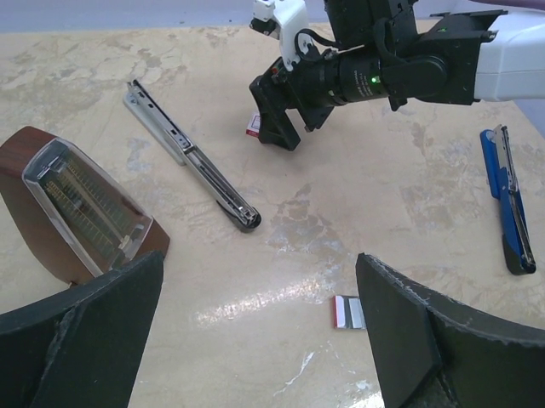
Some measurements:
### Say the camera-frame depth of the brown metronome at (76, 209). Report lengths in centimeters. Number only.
24.1

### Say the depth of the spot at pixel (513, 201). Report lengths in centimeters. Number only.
52.1

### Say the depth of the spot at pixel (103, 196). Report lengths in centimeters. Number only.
26.7

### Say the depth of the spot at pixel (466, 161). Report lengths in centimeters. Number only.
58.1

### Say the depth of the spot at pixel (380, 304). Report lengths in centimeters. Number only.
11.6

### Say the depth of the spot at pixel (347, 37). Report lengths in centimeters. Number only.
32.1

